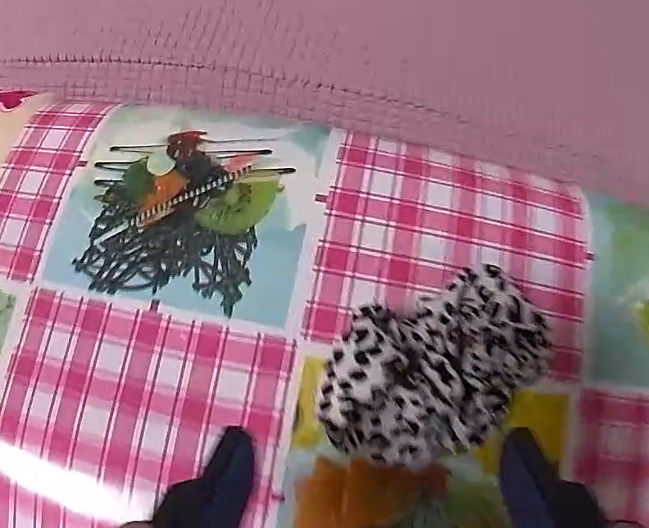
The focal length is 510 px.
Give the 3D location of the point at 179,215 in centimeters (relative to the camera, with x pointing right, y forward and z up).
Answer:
(-6.4, 21.6, 2.2)

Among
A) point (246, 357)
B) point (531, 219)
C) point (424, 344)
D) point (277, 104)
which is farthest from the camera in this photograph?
point (277, 104)

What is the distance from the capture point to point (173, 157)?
228 mm

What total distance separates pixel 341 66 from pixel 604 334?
201mm

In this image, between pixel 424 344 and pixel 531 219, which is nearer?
pixel 424 344

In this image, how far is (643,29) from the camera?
12.47 inches

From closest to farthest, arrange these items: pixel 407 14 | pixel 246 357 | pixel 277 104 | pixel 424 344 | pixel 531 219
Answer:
pixel 424 344 → pixel 246 357 → pixel 531 219 → pixel 277 104 → pixel 407 14

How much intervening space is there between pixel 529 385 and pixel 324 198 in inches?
4.76

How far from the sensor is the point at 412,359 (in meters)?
0.17

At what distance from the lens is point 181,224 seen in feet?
0.71

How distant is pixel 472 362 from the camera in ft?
0.57

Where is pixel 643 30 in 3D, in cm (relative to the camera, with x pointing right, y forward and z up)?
(25.0, 31.6, 19.8)

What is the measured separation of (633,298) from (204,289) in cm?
20.0

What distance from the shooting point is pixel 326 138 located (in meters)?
0.24

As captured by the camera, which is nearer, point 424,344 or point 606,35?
point 424,344

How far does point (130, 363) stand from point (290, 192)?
10.1 centimetres

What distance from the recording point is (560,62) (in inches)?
11.30

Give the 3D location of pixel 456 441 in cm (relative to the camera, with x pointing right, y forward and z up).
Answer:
(4.6, 16.5, -6.2)

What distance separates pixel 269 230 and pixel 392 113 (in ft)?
0.34

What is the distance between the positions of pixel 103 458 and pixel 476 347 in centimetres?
15.2

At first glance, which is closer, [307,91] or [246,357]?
[246,357]

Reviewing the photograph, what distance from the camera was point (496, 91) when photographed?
274 mm

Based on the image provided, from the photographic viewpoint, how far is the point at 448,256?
0.706 ft
